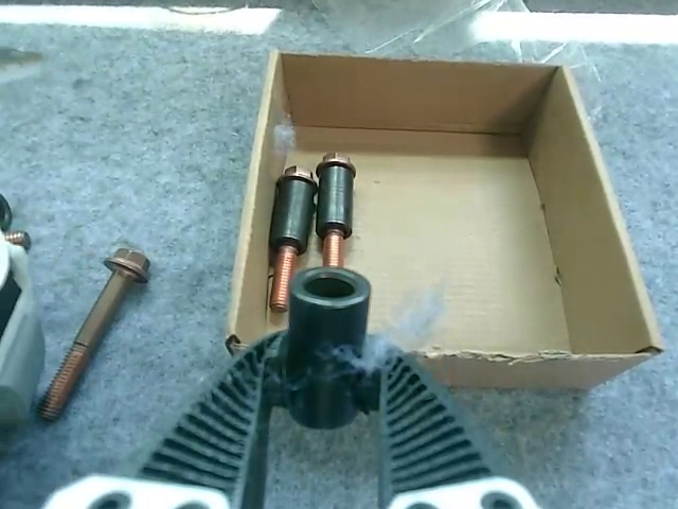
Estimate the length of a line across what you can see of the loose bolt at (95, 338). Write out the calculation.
Physical size ≈ 7.2 cm
Opposite edges: (62, 413), (135, 250)
Apparent size = √((135 - 62)² + (413 - 250)²) = 179 px
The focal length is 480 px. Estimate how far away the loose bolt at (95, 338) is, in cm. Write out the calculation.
Distance = focal length · physical size / apparent size = 480 · 7.2 / 179 = 19.3 cm
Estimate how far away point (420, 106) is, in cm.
26.6
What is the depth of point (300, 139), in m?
0.27
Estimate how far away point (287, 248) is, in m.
0.22
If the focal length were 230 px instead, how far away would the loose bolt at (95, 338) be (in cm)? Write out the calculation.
Distance = focal length · physical size / apparent size = 230 · 7.2 / 179 = 9.3 cm
